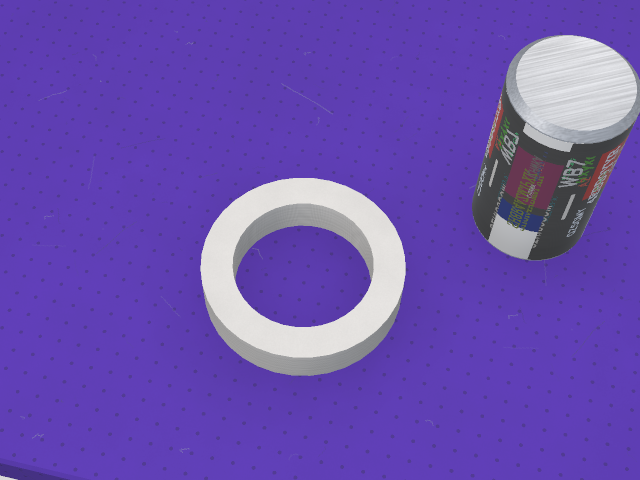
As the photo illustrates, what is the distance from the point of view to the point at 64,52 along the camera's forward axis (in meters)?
0.657

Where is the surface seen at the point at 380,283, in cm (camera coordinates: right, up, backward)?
(3.2, -2.3, -55.1)

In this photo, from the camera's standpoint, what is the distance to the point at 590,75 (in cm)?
49.9

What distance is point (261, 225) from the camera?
579 millimetres

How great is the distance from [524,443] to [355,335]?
10.3 centimetres

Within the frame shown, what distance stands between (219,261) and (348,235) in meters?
0.078

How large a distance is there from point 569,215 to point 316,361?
0.153 metres

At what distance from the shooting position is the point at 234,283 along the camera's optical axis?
54.9 cm

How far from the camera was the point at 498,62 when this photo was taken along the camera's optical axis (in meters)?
0.659

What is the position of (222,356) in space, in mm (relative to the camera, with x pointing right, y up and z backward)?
(-52, -62, -554)

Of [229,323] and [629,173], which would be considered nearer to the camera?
[229,323]

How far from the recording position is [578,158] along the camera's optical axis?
0.495 metres

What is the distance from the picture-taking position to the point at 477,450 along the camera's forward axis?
53.0 centimetres

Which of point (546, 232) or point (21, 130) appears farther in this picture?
point (21, 130)

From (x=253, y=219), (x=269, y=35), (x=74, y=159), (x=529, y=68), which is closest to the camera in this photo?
(x=529, y=68)

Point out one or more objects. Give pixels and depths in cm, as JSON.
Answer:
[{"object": "can", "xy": [553, 144], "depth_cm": 48.9}]

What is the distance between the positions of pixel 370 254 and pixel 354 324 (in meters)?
0.047

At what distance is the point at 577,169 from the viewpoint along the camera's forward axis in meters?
0.503
